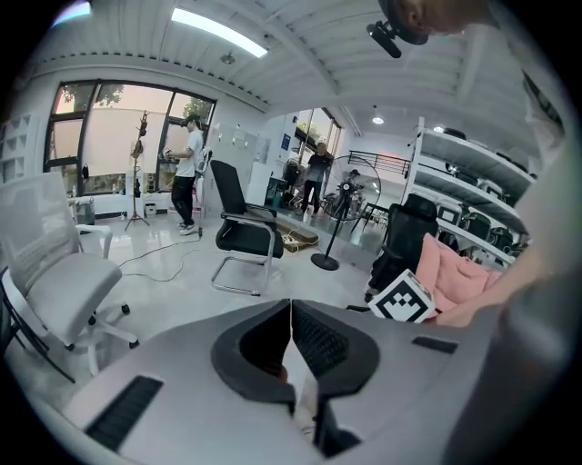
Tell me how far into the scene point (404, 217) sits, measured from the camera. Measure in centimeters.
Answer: 96.0
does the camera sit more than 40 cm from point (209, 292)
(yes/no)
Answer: Yes
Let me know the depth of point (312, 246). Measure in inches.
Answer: 94.7
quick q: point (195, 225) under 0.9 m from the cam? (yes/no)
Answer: No
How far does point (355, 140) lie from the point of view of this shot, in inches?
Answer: 253.4
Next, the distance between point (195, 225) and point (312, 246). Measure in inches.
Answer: 80.8
